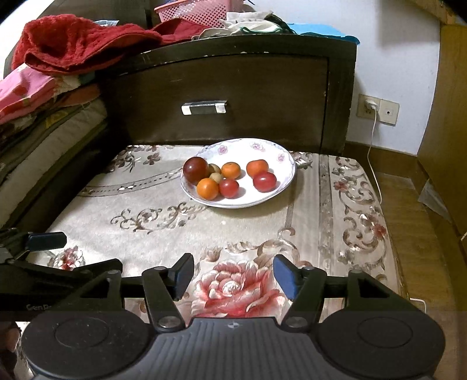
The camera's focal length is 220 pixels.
estimated width of the big dark red fruit @ (196, 169) ... 1.6 inches
true distance the patterned cloth @ (163, 216) to the dark drawer @ (222, 88) ... 9.7 inches
d(the plate @ (287, 171), the big dark red fruit @ (196, 169)) ... 5.4 inches
